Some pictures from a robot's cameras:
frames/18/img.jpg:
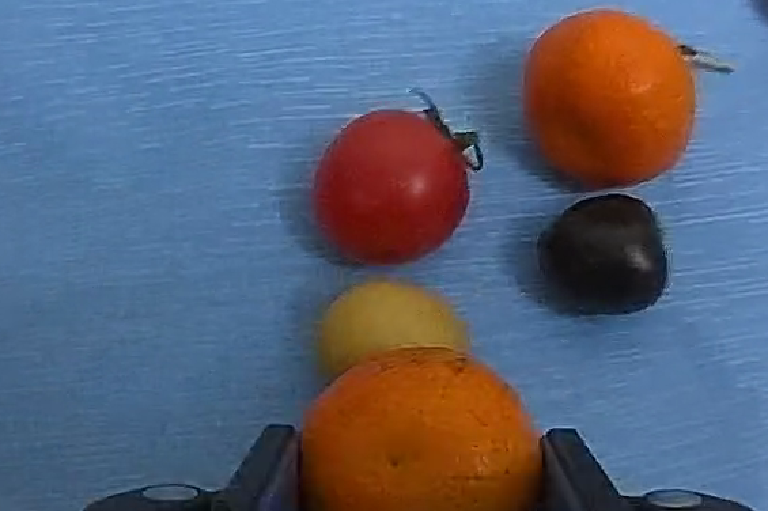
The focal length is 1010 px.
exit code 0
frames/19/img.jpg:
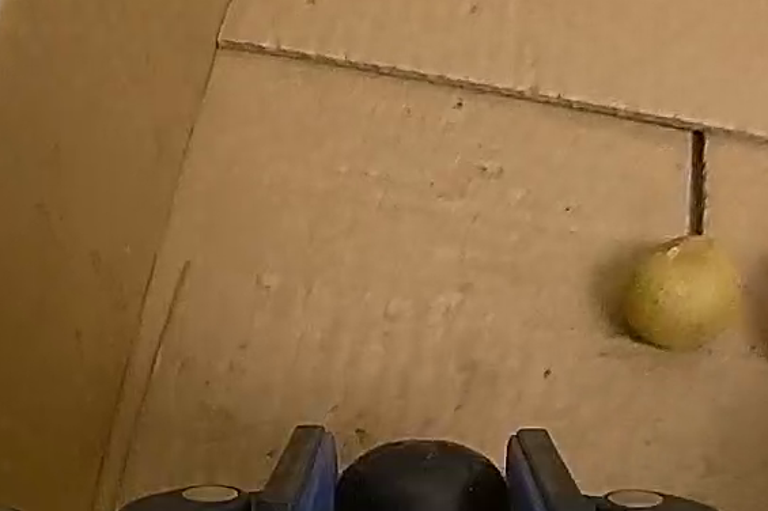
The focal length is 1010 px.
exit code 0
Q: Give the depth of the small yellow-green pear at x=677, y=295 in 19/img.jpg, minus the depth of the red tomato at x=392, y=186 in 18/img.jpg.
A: 0.037 meters.
